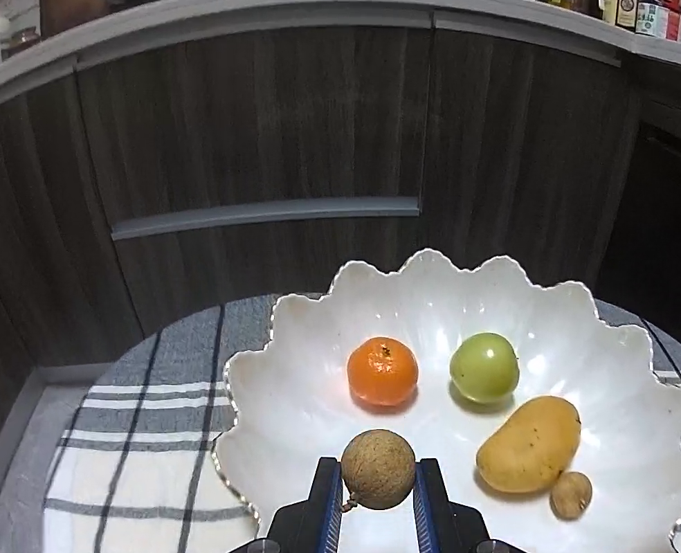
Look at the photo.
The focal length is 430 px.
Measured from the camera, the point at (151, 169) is 69.5 cm away.
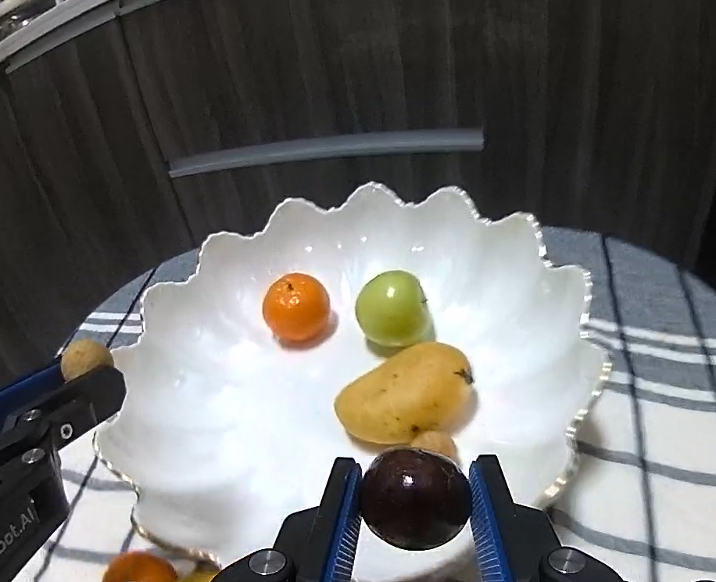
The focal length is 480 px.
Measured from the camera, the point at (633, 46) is 56.6 cm away.
